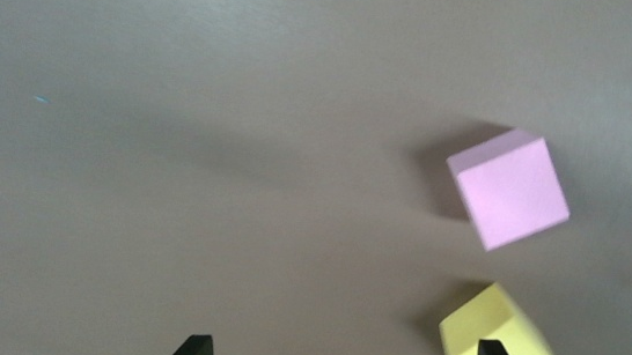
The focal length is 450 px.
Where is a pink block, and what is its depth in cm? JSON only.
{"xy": [511, 191], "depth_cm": 30.0}
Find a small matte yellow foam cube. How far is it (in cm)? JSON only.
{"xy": [492, 316], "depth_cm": 34.7}
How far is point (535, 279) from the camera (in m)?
0.383
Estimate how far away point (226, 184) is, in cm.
36.9
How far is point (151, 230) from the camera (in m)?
0.382
